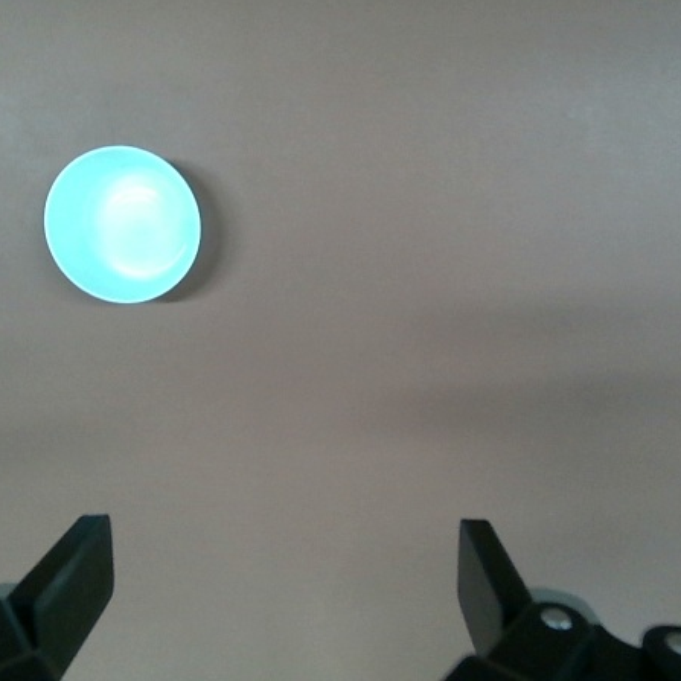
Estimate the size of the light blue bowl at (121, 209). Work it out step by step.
True span ~ 12.1 cm
Edges: (44, 224), (200, 224)
Apparent span = 200 - 44 = 156 px
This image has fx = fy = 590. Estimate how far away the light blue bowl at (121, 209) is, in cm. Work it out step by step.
Distance = focal length * true span / apparent span = 590 * 12.1 / 156 = 45.8 cm
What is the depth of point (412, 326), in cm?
51.6
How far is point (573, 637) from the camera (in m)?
0.099
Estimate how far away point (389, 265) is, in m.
0.506
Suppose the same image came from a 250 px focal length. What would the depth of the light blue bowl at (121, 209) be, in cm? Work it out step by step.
Distance = focal length * true span / apparent span = 250 * 12.1 / 156 = 19.4 cm
